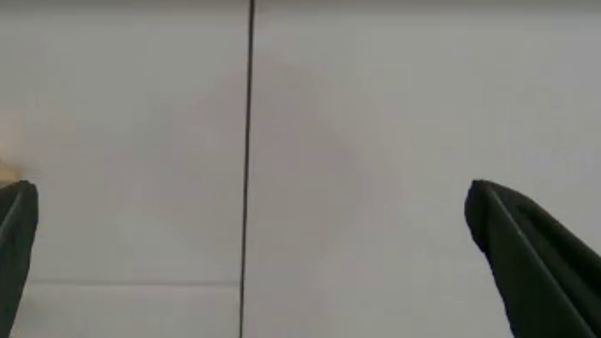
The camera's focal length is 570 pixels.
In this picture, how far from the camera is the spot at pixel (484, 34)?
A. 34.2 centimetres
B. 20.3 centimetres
A
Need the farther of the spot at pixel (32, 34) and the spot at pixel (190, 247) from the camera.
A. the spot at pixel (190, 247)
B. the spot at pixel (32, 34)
A
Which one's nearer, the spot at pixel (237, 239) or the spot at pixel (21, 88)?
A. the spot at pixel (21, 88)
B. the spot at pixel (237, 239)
A
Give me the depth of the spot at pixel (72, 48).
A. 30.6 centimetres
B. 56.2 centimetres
A
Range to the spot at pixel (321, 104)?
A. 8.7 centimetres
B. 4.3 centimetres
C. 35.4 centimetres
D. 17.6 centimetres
C
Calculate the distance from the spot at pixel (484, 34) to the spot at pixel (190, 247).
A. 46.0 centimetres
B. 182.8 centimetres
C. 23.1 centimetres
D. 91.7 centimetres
C
